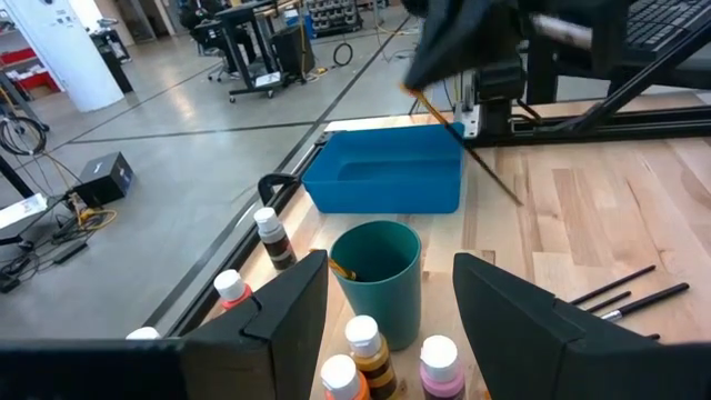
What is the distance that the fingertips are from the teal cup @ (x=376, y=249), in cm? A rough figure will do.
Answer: around 27 centimeters
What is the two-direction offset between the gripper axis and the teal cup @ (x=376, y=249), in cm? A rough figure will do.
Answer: 1 centimeter to the right, then 12 centimeters down
